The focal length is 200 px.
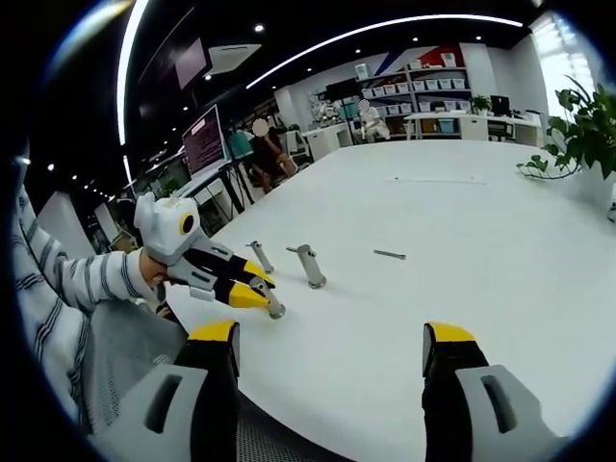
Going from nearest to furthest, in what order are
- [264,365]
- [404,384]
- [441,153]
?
[404,384] → [264,365] → [441,153]

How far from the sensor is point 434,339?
0.367 feet

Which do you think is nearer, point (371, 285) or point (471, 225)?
point (371, 285)

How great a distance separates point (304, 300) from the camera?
274mm

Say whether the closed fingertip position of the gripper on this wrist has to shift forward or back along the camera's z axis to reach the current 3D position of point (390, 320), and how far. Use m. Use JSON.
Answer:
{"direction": "forward", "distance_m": 0.084}

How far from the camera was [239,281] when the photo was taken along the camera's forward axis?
24.8 cm

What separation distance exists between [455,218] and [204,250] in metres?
0.411

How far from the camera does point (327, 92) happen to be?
327.1 centimetres

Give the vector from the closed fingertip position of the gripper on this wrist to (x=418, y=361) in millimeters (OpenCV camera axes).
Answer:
(92, 62, 31)

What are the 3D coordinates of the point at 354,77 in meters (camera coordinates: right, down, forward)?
(0.931, -4.344, 4.319)

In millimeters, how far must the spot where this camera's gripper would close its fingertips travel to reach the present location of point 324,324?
115

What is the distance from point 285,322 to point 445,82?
17.769 ft

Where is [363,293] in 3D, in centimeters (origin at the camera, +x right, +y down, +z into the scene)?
(5.5, 7.4, 25.5)

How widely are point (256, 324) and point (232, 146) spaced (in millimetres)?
1933

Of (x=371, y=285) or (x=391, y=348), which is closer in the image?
(x=391, y=348)

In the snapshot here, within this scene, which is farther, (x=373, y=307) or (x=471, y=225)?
(x=471, y=225)

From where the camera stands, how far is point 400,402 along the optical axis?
0.418 feet

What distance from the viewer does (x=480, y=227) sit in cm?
27.4

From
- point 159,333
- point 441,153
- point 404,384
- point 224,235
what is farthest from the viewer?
point 441,153

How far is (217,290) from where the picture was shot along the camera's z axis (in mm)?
204

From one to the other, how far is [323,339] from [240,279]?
12.9 cm

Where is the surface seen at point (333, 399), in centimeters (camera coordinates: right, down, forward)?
(1.2, 15.8, 14.9)

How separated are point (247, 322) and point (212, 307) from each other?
0.325 ft

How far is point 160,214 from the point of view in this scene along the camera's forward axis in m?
0.170

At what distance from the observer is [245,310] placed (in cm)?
28.6

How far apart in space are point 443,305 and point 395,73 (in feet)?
18.419

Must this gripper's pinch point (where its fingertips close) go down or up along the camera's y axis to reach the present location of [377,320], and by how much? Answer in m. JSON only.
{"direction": "down", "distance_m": 0.036}
